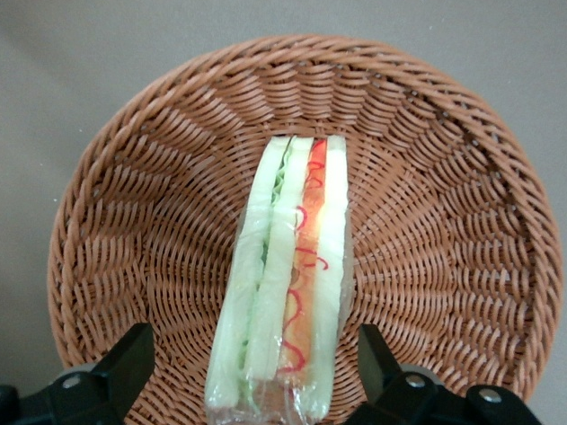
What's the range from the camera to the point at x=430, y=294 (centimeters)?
24.1cm
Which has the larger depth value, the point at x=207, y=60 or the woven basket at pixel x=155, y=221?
the woven basket at pixel x=155, y=221
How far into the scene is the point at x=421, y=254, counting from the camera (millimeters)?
235mm
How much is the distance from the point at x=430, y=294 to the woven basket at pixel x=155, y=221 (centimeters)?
19.7cm
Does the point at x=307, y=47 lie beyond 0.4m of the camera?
no
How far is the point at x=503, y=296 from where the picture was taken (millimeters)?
213mm
